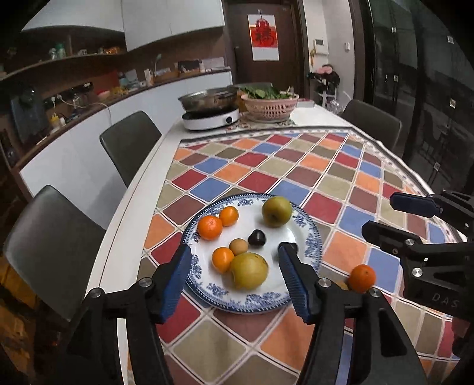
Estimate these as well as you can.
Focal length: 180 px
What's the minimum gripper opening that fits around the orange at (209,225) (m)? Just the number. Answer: 0.038
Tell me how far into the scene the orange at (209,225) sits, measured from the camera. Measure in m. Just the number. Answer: 0.273
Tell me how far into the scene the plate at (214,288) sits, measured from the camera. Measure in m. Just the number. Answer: 0.220
